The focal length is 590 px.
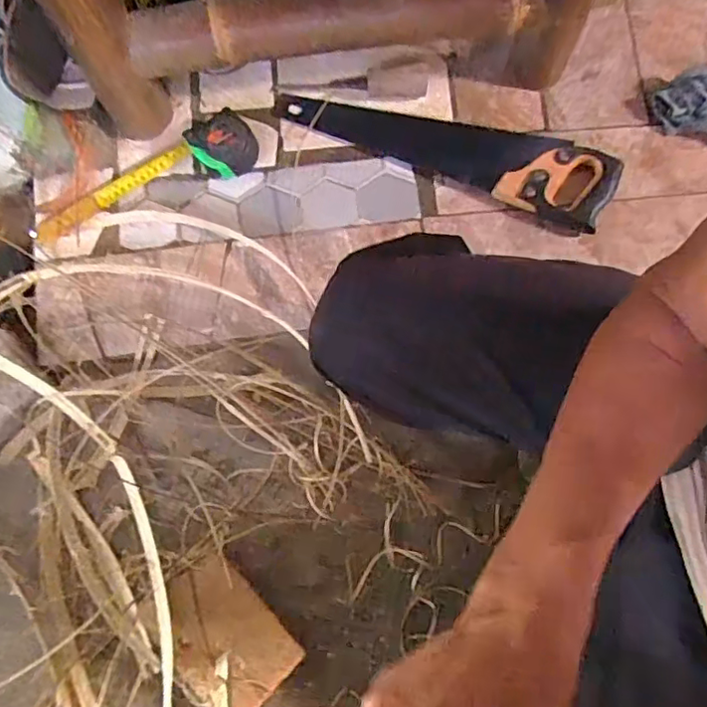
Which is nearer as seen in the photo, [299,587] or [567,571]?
[567,571]

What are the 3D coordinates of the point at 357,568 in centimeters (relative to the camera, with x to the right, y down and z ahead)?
(0.7, 26.0, 71.5)

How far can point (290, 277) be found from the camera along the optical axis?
75.2 centimetres

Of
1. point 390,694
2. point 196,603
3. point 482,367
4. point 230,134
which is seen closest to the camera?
point 390,694

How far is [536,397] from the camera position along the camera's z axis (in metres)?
0.474

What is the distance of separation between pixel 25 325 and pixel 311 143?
0.426m

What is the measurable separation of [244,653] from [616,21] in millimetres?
933

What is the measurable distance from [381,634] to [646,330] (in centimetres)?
51.5

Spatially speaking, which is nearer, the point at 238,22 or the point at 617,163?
the point at 238,22

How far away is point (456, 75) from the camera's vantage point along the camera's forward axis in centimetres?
82.4

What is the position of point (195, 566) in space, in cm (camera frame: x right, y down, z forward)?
(-17.5, 23.9, 67.0)

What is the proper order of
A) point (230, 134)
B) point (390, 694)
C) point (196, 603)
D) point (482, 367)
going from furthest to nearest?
1. point (230, 134)
2. point (196, 603)
3. point (482, 367)
4. point (390, 694)

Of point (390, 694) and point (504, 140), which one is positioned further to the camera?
point (504, 140)

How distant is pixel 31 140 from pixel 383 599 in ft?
2.285

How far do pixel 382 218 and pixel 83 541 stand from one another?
0.536m

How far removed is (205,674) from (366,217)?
566 millimetres

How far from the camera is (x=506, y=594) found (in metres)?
0.284

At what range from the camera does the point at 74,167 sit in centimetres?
78.1

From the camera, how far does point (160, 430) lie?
0.741 meters

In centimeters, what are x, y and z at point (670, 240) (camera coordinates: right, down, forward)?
(41.1, -14.6, 75.2)

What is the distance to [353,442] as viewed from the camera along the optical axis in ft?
2.390

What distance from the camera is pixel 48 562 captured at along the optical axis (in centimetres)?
72.0

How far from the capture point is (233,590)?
670 mm
